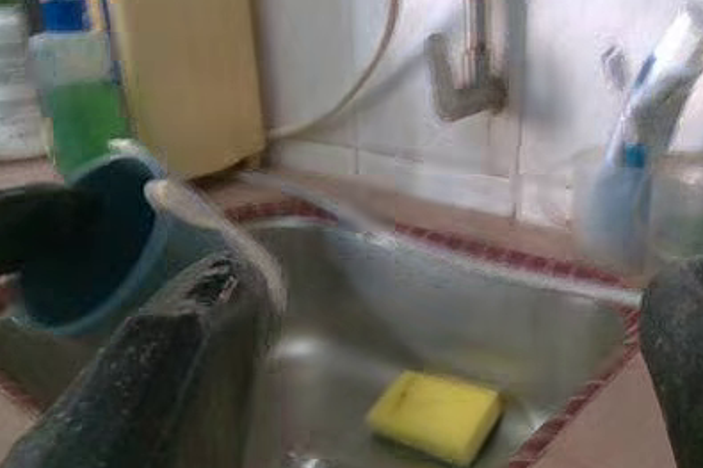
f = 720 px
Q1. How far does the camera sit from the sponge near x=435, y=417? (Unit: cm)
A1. 58.9 cm

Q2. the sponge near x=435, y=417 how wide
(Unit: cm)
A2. 7.0 cm

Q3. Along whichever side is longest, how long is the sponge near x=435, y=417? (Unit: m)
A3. 0.102 m

